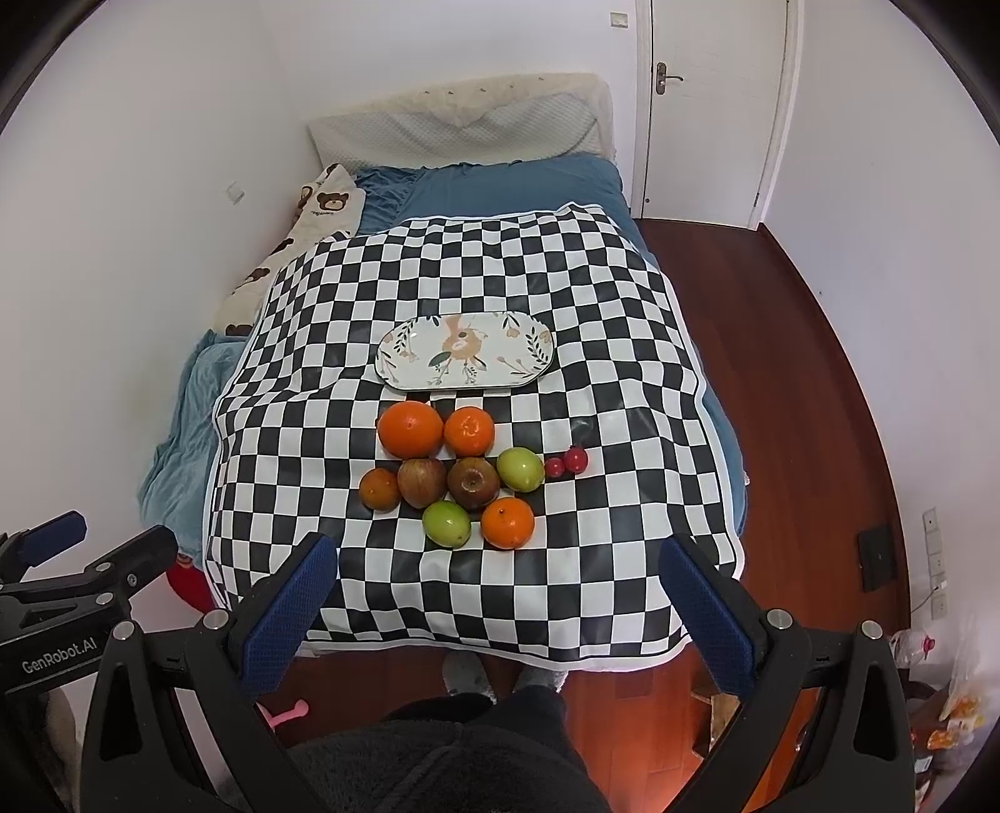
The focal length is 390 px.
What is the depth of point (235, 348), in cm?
100.3
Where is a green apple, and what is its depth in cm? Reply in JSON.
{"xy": [519, 467], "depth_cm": 45.4}
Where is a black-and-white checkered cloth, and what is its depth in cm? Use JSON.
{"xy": [578, 600], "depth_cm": 39.0}
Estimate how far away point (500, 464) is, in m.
0.466
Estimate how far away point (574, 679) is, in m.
0.942
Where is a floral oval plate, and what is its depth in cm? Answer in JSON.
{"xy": [498, 348], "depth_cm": 58.8}
